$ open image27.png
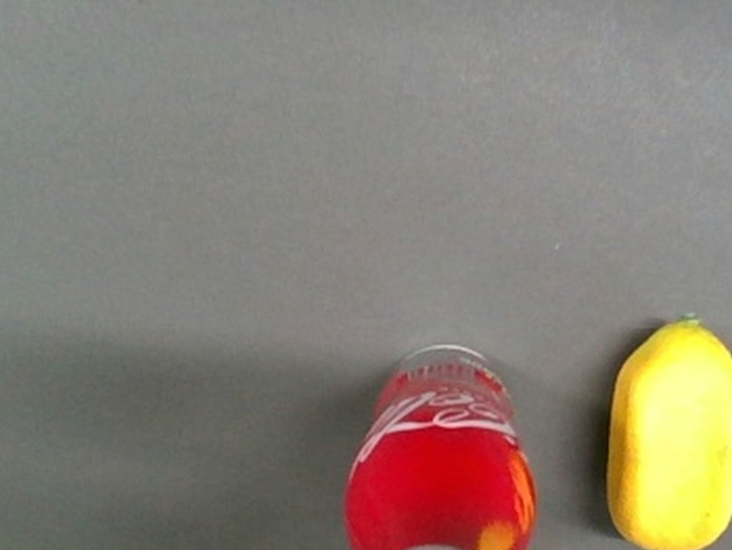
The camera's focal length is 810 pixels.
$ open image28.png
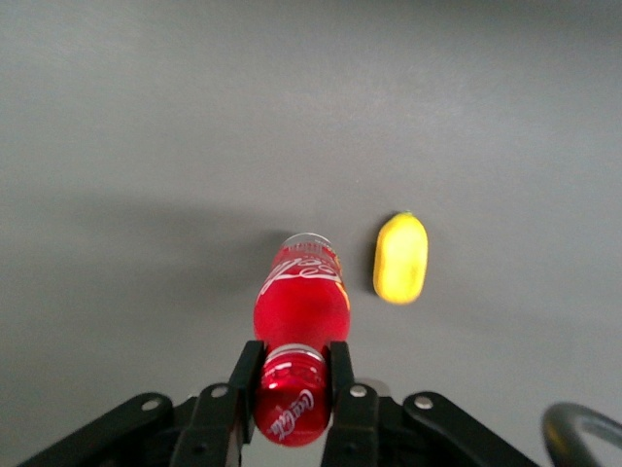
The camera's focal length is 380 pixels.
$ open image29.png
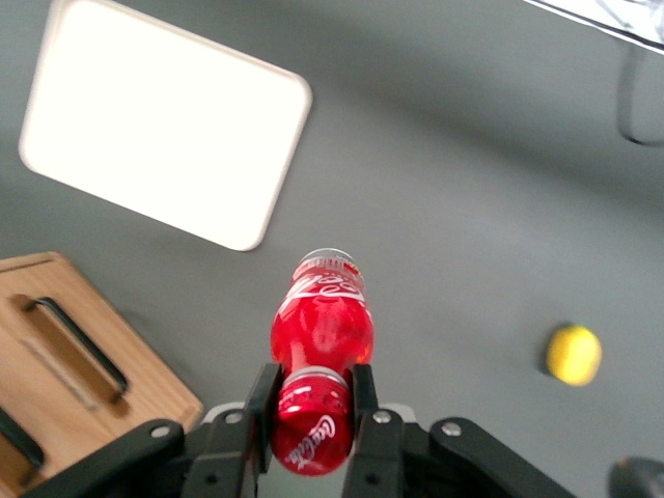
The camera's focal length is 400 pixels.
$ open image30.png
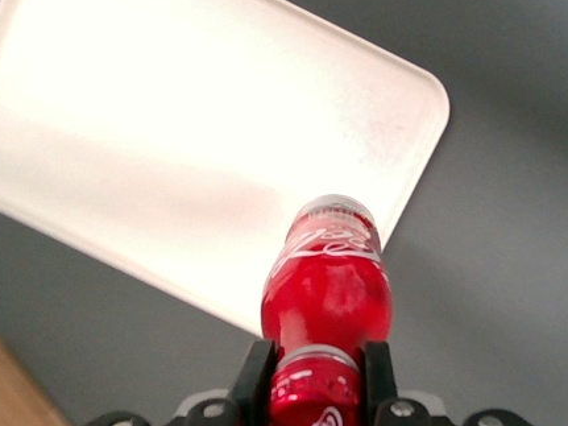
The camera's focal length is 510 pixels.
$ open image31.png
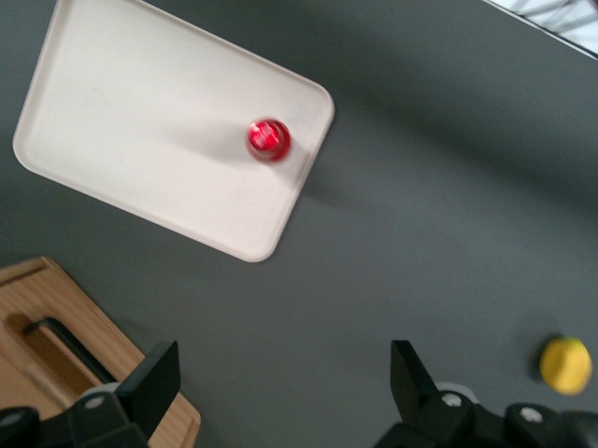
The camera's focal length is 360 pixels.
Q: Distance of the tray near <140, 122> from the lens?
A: Roughly 49 cm.
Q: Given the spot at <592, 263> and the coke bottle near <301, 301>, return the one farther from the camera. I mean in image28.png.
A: The spot at <592, 263>.
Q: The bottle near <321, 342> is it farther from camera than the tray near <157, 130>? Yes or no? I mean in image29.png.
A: No.
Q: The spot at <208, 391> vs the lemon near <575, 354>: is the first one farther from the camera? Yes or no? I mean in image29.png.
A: Yes.
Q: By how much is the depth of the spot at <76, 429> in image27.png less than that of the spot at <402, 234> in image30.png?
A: 11 cm.
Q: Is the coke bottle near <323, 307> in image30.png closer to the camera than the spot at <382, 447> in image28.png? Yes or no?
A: No.
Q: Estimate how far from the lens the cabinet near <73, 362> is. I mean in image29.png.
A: Roughly 50 cm.
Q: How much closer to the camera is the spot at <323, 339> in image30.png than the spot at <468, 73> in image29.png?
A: 40 cm.
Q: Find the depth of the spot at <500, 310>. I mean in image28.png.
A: Roughly 40 cm.
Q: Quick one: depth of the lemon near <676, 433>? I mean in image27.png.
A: Roughly 26 cm.
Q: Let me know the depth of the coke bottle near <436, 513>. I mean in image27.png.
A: Roughly 17 cm.
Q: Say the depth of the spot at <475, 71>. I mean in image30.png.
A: Roughly 41 cm.
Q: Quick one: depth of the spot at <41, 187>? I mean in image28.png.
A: Roughly 36 cm.
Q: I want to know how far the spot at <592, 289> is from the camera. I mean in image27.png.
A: Roughly 31 cm.
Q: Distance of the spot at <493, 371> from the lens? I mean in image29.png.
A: Roughly 62 cm.
